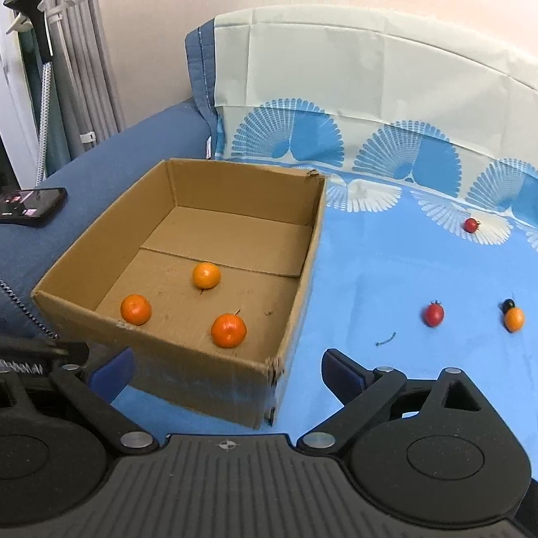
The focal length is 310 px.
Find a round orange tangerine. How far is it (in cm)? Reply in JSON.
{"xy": [135, 309], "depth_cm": 37.3}
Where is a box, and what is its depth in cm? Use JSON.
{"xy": [248, 219], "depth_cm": 54.0}
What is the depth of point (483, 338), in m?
0.341
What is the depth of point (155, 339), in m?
0.254
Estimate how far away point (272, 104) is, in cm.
63.5
